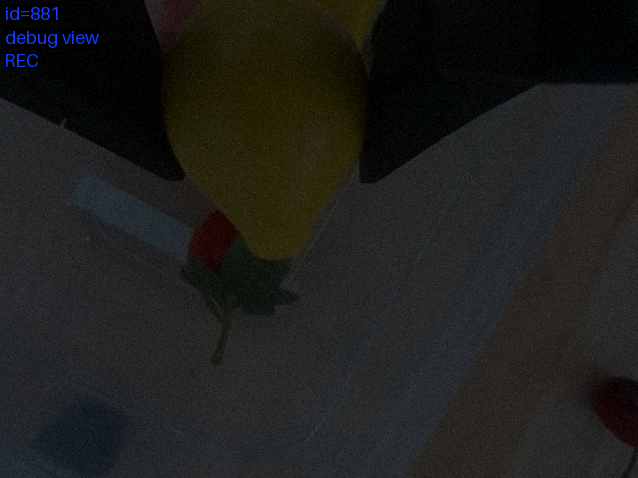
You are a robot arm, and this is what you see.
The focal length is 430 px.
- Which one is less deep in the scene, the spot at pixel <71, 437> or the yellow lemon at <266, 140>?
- Comparing how far the spot at pixel <71, 437> and the yellow lemon at <266, 140> are from the camera, the nearer is the yellow lemon at <266, 140>.
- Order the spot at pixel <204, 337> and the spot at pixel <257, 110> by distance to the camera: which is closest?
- Between the spot at pixel <204, 337> and the spot at pixel <257, 110>, the one closer to the camera is the spot at pixel <257, 110>.
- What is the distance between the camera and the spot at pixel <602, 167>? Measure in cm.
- Seen from the camera, the spot at pixel <602, 167> lies at a depth of 16.4 centimeters.
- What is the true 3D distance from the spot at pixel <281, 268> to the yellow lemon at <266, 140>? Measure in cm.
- The Euclidean distance from the spot at pixel <281, 268> to the yellow lemon at <266, 140> measures 7.4 centimeters.
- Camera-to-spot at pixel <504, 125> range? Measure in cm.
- The picture puts the spot at pixel <504, 125> at a depth of 16.0 centimeters.
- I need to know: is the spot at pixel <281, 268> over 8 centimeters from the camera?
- yes
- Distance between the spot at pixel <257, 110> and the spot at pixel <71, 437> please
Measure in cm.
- A straight line from the spot at pixel <257, 110> to the spot at pixel <71, 437> would be 13.9 centimeters long.
